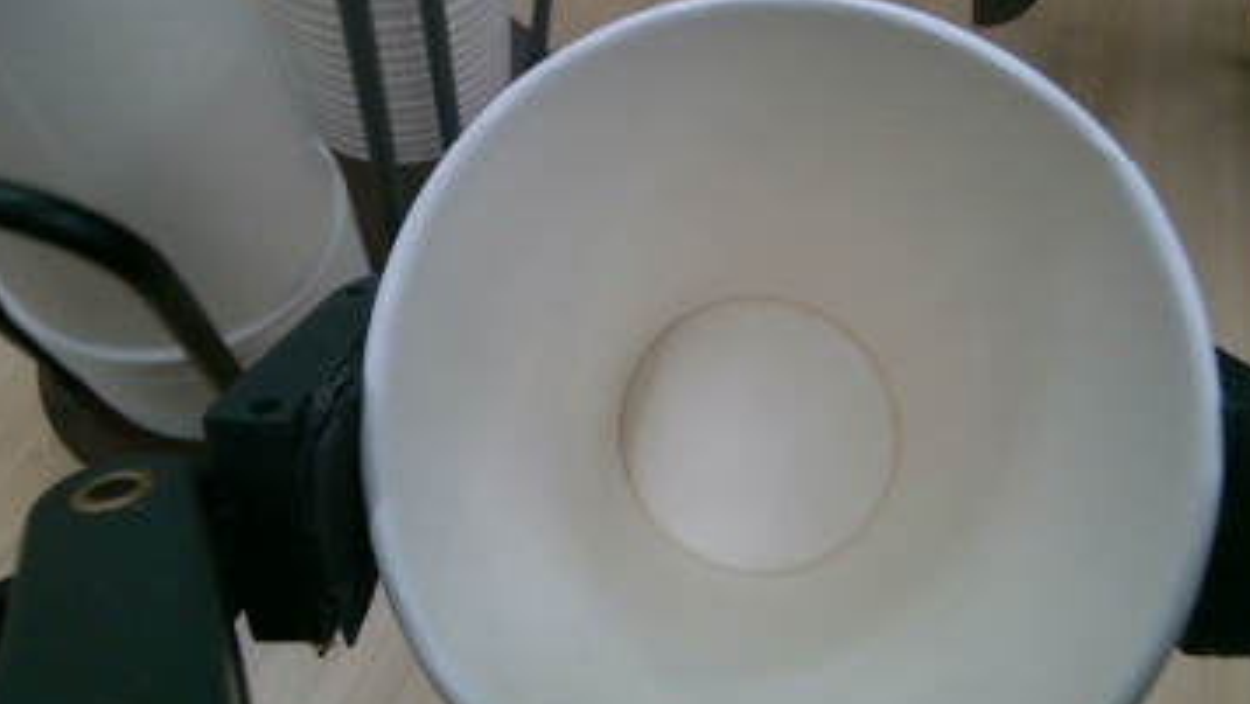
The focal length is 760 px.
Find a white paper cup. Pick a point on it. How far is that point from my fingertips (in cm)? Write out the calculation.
Where the fingertips would meet: at (709, 344), depth ≈ 11.2 cm
White paper cup: at (775, 390), depth ≈ 10.9 cm
Ahead = object depth − fingertip depth = 10.9 − 11.2 = -0.3 cm
Right of the fingertips ≈ 0.9 cm
Down from the fingertips ≈ 0.6 cm
Straight-line distance = √(ahead² + right² + down²) = √((-0.3)² + 0.9² + 0.6²) = 1.1 cm
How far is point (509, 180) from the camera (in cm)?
7.2
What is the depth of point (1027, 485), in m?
0.074
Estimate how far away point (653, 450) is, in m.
0.111
